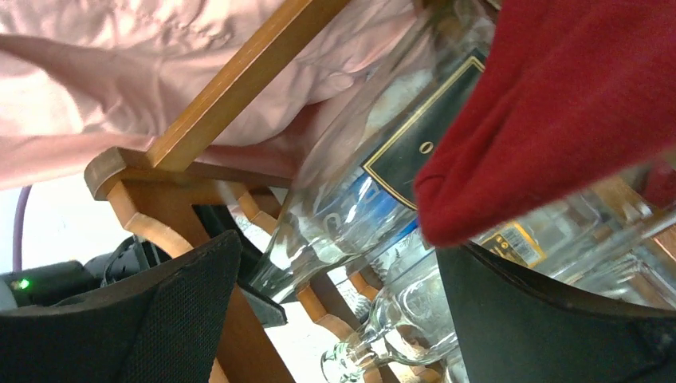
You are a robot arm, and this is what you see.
1. Figure out whether the pink cloth at column 111, row 61 lies left or right of the hand.
Left.
2. Is the black label at column 393, row 165 less than 3 cm away from the gripper tips or not?
No.
3. How far ahead of the fingertips, in the direction they point, is the pink cloth at column 111, row 61 (centimeters)?
Around 9.7 cm.
